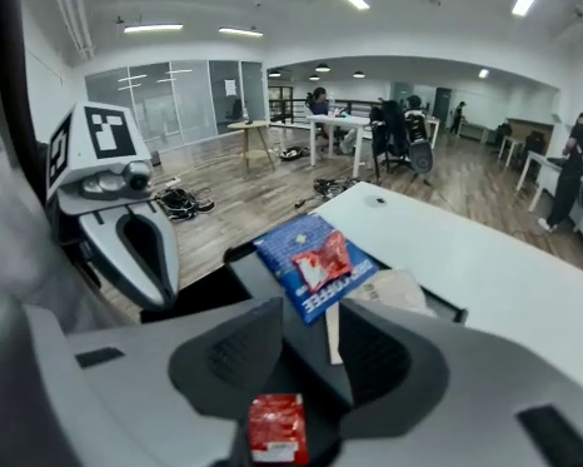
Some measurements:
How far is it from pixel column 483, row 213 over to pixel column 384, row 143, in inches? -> 58.9 inches
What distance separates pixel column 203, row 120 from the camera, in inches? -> 166.1 inches
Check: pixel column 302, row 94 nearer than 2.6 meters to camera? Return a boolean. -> False
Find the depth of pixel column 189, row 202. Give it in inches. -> 73.0 inches
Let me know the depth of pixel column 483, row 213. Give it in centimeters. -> 150.8 centimeters
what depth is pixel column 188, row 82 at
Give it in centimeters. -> 349.0 centimeters
